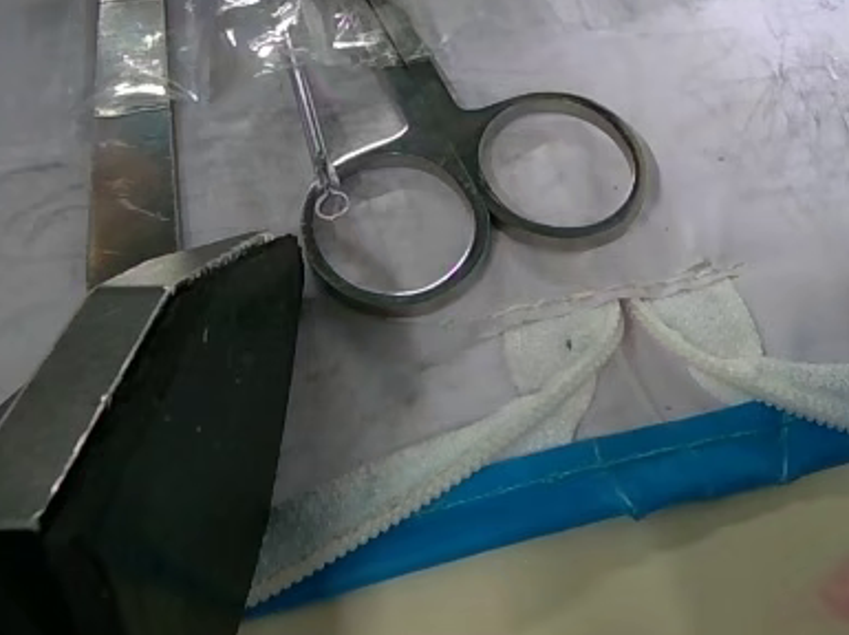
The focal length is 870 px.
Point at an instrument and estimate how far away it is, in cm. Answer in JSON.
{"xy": [131, 166], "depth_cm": 11.6}
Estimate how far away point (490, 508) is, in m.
0.088
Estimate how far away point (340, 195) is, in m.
0.114
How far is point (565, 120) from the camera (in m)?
0.123
